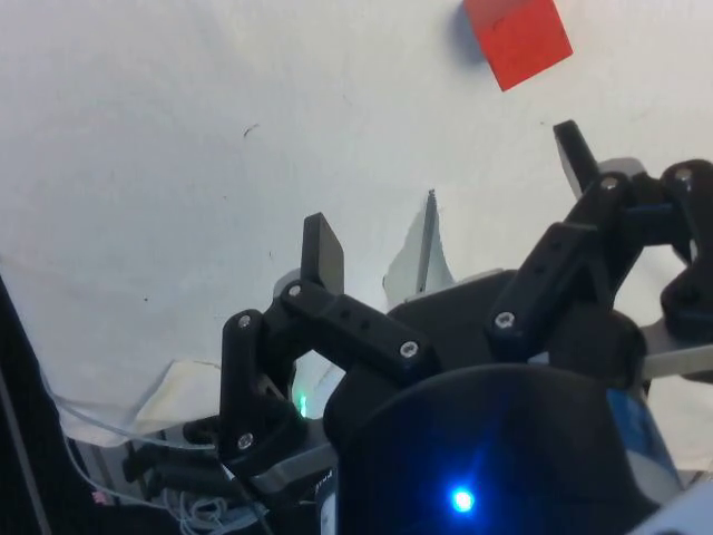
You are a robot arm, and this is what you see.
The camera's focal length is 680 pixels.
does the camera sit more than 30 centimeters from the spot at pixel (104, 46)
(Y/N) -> Y
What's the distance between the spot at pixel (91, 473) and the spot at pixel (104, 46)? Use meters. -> 0.580
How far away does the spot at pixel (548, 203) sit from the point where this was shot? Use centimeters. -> 58.1
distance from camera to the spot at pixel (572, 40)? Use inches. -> 19.0
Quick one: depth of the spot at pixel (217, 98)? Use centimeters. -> 50.4
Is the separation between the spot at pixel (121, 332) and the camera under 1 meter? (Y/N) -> Y
